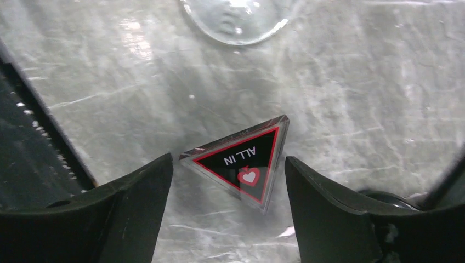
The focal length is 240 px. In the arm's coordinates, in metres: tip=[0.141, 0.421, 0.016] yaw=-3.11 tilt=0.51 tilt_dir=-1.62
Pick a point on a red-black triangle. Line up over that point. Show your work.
Red-black triangle: pixel (238, 163)
Going straight down, the gripper lands at: (227, 159)
Gap right in the picture ≈ 0.006 m
Gap up in the picture ≈ -0.003 m
Picture right, in the arm's axes = (cos(yaw), sin(yaw)) = (cos(-3.11), sin(-3.11)) = (-1.000, -0.032)
Picture up, in the arm's axes = (-sin(yaw), cos(yaw)) = (0.032, -1.000)
Move = gap right × picture right + gap up × picture up = 0.006 × (-1.000, -0.032) + (-0.003) × (0.032, -1.000) = (-0.006, 0.003) m
Target = tip + move = (0.141, 0.421) + (-0.006, 0.003) = (0.135, 0.424) m
Distance to move = √((-0.006)² + 0.003²) = 0.007 m
Lined up to begin with (within 0.02 m)? 0.007 < 0.02, so yes
